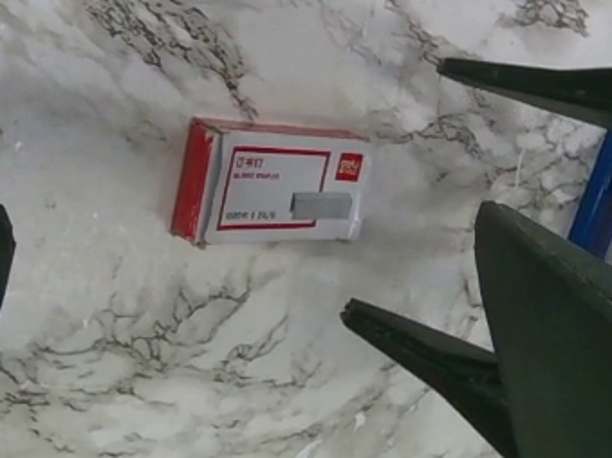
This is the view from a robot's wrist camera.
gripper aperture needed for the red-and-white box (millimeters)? That'd be about 39 millimeters.
